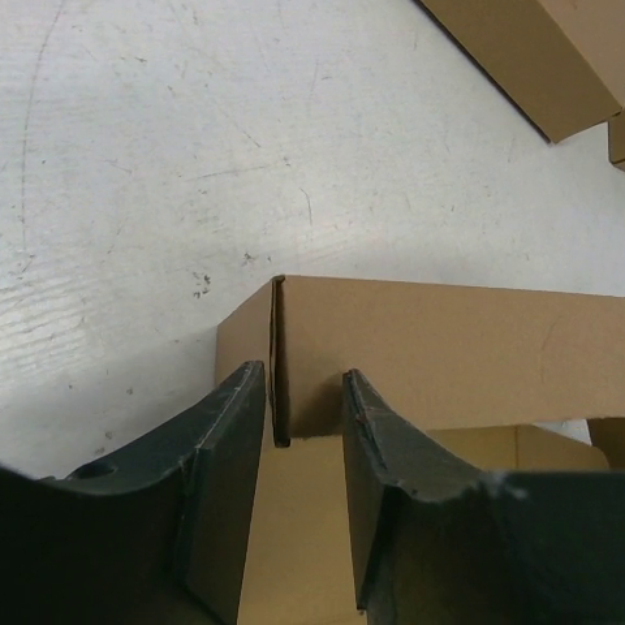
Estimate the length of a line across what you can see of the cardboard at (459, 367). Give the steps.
Real size: about 4.9 cm
Endpoints: (454, 287), (464, 427)
Size in the image = sqrt((464 - 454)^2 + (427 - 287)^2) = 140 px
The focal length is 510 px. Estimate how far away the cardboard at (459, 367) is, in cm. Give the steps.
Distance = focal length * real size / size in the image = 510 * 4.9 / 140 = 17.9 cm
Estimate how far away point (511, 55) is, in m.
0.327
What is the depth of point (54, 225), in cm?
20.6
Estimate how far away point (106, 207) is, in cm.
21.6
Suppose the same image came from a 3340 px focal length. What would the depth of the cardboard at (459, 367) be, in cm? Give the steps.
Distance = focal length * real size / size in the image = 3340 * 4.9 / 140 = 116.9 cm
